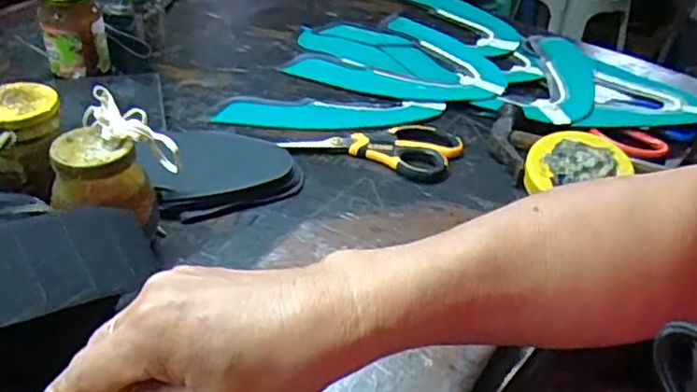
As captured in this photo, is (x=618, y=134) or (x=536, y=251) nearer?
(x=536, y=251)

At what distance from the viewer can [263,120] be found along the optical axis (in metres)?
0.656

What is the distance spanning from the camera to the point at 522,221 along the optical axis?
295 millimetres

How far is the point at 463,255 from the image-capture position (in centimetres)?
27.6

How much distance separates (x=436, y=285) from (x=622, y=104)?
51.8 centimetres

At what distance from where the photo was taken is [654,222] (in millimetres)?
290

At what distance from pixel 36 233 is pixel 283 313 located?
0.666ft

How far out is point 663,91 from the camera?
28.22 inches

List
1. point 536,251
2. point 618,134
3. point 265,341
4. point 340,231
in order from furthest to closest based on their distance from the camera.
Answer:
point 618,134 → point 340,231 → point 536,251 → point 265,341

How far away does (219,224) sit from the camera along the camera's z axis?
0.513 m

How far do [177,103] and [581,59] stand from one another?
1.636 ft

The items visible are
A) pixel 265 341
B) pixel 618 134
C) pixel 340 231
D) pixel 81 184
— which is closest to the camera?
pixel 265 341

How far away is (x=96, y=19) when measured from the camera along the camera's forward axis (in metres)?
0.658

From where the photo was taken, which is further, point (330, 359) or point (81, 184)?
point (81, 184)

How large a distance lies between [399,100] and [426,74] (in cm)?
6.9

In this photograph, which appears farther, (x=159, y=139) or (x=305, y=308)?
(x=159, y=139)

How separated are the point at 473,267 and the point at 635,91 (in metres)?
0.552

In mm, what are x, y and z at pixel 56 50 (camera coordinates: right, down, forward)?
(-304, -151, 650)

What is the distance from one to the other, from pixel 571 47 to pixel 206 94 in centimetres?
47.0

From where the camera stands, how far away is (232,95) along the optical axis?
700 millimetres

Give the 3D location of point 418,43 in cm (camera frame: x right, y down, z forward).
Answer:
(9.0, -19.8, 81.1)

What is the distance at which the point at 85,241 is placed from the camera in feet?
1.259

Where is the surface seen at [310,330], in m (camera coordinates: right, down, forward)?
(-0.015, 0.053, 0.247)
